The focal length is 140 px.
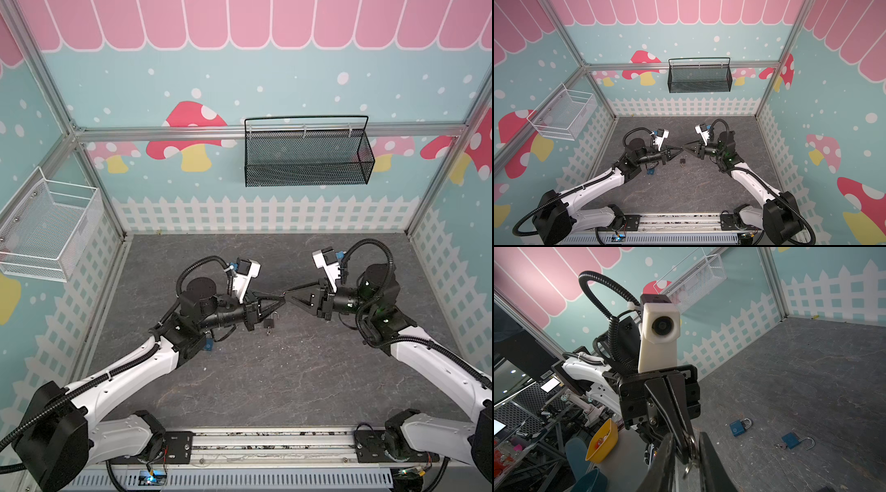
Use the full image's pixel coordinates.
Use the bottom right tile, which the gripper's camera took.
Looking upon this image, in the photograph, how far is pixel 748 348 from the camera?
0.686 m

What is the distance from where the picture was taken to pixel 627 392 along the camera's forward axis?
0.149 meters

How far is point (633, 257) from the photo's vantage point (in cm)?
57.6

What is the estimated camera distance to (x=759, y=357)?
22.98 inches

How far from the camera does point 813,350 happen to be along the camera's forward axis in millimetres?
450

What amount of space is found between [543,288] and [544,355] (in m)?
0.350

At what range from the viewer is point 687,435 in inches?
4.21

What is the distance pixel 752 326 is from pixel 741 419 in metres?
0.517

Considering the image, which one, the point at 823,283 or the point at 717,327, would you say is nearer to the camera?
the point at 823,283

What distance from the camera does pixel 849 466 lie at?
0.796 ft

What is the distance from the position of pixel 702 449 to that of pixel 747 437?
0.371 metres

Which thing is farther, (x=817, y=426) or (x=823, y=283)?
(x=823, y=283)

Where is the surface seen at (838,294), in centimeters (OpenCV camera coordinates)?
(52.3, -22.3, 47.2)

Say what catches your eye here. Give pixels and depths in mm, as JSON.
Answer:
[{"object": "grey stone-patterned tabletop", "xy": [812, 374], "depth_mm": 398}]

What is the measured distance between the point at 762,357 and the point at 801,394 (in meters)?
0.221

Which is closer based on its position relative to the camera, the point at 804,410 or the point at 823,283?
the point at 804,410

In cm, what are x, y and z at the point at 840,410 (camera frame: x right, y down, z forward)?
(34.1, 9.7, 30.2)

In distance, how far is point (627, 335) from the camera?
204mm
